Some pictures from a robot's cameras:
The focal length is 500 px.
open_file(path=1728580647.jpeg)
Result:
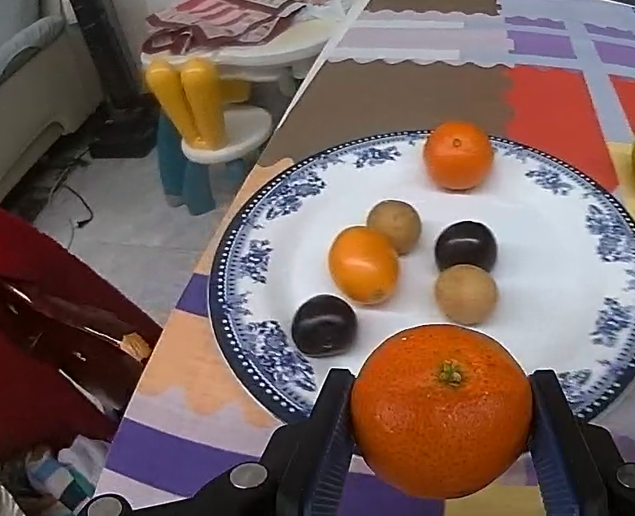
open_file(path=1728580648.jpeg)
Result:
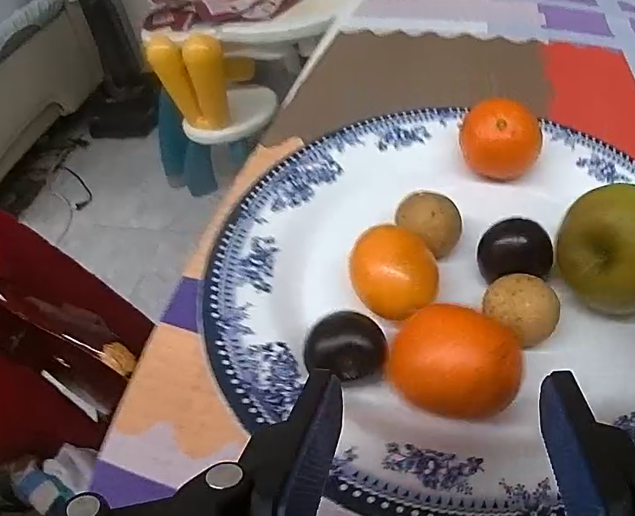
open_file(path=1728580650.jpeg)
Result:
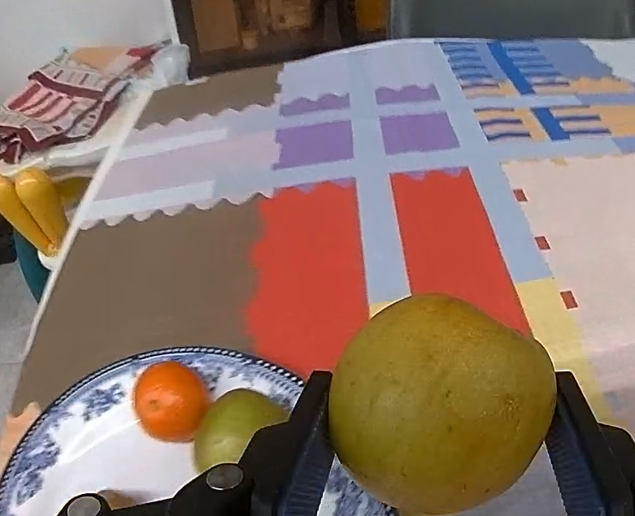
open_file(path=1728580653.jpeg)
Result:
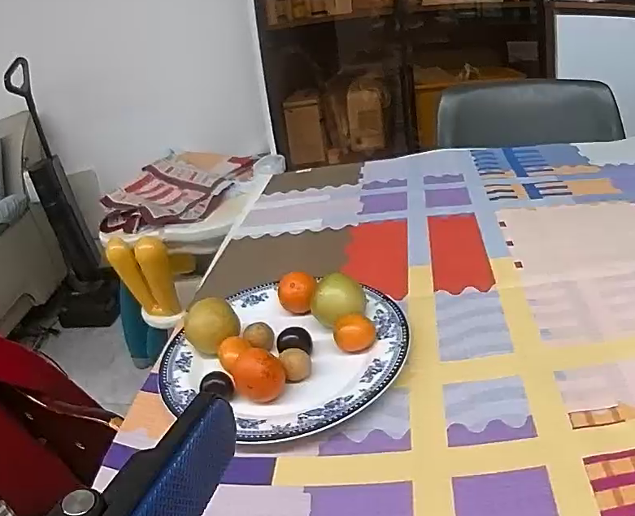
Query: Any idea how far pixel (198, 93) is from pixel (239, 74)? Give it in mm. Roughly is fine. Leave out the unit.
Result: 175
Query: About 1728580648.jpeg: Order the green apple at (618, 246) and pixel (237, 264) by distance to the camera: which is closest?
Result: green apple at (618, 246)
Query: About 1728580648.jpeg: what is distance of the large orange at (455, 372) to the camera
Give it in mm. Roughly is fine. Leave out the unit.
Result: 134
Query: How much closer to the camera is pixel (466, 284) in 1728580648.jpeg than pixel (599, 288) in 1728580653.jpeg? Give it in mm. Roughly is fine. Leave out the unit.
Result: 225
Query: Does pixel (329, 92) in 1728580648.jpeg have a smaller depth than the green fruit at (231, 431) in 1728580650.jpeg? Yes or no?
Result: No
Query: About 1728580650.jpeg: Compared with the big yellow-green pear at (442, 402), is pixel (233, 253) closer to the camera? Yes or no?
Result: No
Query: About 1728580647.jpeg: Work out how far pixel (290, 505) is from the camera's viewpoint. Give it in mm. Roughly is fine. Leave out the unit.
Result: 73
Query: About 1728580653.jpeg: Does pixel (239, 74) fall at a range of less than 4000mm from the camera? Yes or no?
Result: Yes
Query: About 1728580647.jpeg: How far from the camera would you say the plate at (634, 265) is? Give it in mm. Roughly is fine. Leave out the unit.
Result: 206
